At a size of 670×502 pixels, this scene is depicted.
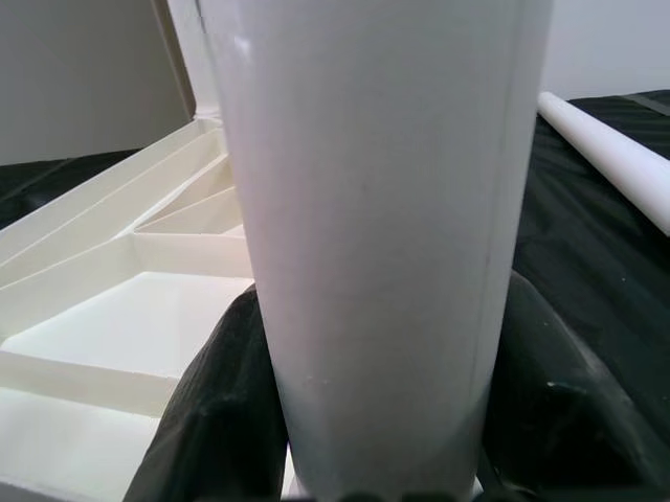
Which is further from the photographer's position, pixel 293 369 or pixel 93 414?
pixel 93 414

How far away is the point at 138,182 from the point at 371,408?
1.323 feet

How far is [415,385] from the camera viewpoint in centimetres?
5.6

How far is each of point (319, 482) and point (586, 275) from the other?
0.28 metres

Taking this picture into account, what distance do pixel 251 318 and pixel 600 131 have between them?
0.49m

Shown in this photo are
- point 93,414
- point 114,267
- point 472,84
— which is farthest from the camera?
point 114,267

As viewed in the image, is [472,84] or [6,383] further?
[6,383]

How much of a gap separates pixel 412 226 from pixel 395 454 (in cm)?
3.4

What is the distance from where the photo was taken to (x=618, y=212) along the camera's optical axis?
35.9 centimetres

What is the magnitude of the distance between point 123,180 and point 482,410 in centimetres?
40.7

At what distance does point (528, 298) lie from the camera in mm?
67

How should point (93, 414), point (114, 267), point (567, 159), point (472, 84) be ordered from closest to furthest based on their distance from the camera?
point (472, 84) < point (93, 414) < point (114, 267) < point (567, 159)

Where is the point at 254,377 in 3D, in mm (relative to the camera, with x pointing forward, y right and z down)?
(60, -11, 19)

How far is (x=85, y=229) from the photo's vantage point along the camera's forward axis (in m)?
0.34

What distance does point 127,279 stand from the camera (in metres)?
0.32

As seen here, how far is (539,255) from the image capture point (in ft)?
1.03

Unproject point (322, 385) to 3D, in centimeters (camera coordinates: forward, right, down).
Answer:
(5.8, -0.2, 1.9)

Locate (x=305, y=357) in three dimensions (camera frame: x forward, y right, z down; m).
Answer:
(0.058, -0.004, 0.015)

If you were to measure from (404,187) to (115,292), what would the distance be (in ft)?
1.02

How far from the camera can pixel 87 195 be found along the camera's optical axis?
0.36 m

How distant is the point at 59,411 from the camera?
8.64 inches

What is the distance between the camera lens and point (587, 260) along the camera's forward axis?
0.986 ft
